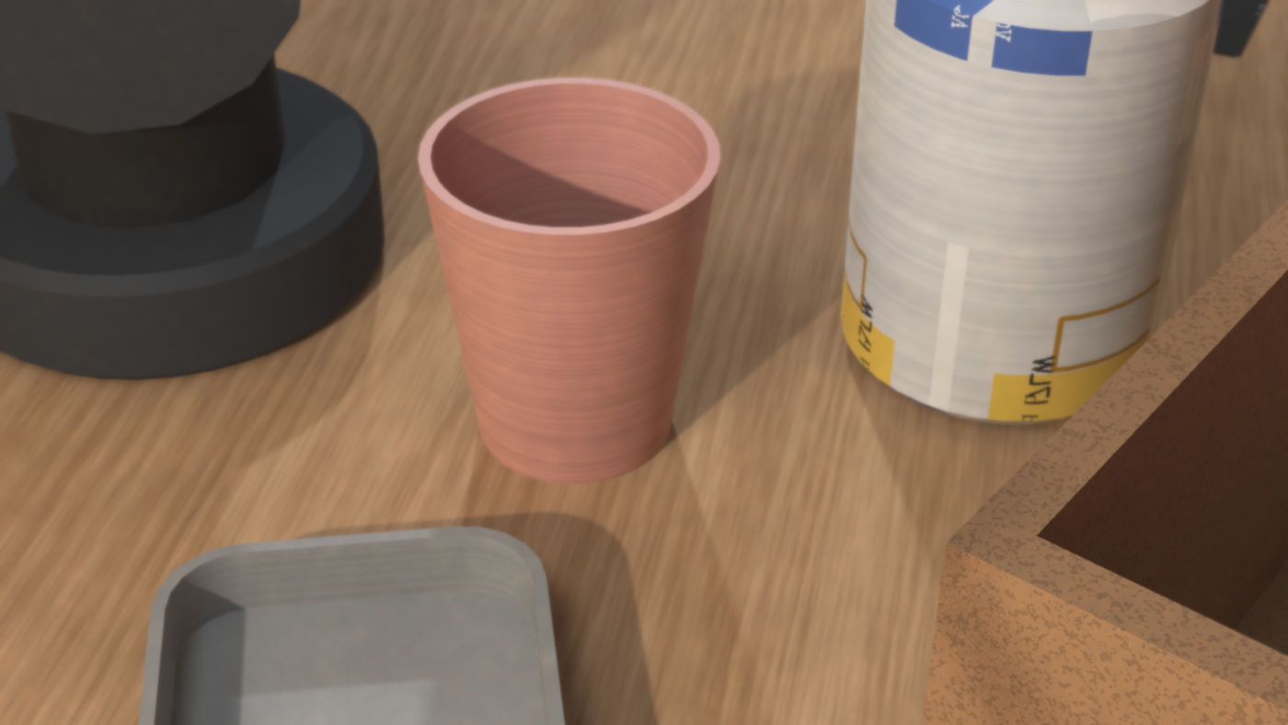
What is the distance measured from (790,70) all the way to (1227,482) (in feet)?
1.035

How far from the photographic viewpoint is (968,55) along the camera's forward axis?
1.521 ft

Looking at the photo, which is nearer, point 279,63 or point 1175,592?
point 1175,592

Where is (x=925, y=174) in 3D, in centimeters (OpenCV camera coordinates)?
(7.0, -4.7, 48.9)

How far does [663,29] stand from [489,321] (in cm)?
25.9

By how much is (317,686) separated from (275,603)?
0.029 meters

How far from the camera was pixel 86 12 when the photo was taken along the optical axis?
48.4cm

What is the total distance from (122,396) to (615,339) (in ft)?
0.491

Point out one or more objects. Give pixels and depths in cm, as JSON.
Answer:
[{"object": "cup", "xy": [571, 295], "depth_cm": 46.3}]

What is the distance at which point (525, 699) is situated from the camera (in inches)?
17.54

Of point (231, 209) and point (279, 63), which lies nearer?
point (231, 209)

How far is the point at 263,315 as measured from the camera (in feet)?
1.774

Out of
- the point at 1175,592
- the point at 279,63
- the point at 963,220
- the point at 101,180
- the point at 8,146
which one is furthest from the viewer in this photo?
the point at 279,63

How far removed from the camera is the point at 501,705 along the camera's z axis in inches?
17.49

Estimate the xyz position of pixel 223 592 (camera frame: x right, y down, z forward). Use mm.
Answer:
(-99, 54, 463)

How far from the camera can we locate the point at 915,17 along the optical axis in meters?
0.469

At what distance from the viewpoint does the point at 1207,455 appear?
38.3cm

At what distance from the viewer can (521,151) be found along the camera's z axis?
0.512 meters
